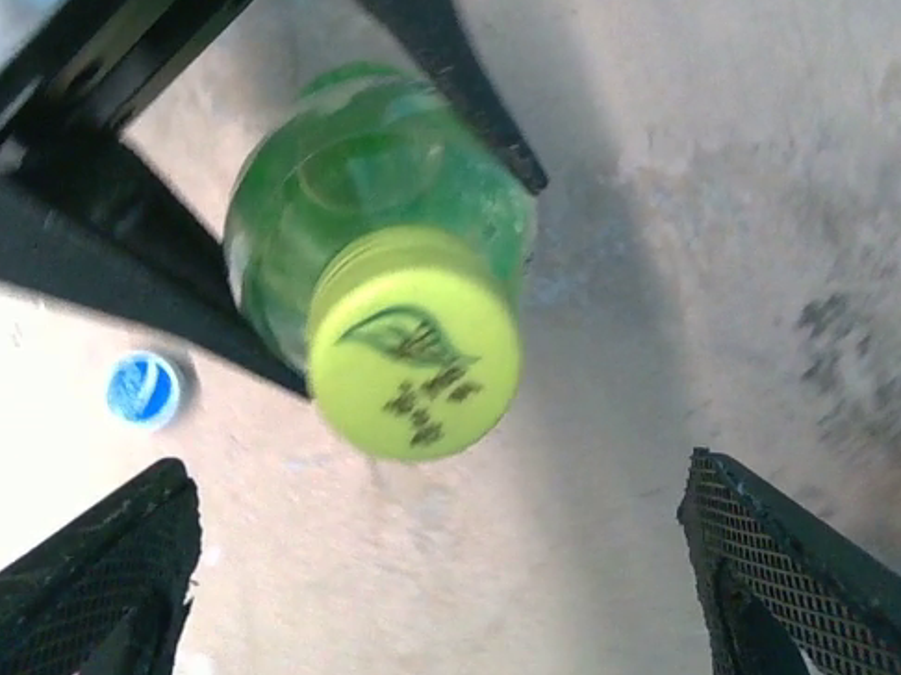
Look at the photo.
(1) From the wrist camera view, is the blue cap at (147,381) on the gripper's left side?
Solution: Yes
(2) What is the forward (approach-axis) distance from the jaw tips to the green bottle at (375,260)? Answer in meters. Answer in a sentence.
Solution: The forward offset of the green bottle at (375,260) from the gripper's fingertips along the tool axis is 0.017 meters.
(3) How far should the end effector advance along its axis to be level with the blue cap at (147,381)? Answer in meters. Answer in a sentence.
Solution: The along-axis distance from the fingertips to the blue cap at (147,381) works out to 0.147 meters.
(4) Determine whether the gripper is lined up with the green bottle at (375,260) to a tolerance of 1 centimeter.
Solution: No
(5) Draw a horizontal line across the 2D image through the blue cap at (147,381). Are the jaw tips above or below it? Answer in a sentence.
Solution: The jaw tips appear below the blue cap at (147,381) in the 2D image.
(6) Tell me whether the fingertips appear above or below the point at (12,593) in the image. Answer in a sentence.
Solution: In the image, the fingertips are above the point at (12,593).
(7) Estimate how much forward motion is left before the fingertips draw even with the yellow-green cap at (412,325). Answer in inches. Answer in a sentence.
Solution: Depth-wise, along the approach, the yellow-green cap at (412,325) lies in front of the fingers by 0.4 inches.
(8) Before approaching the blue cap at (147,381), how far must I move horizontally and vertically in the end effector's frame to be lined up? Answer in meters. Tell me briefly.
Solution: Go 0.110 meters to the left and 0.098 meters down.
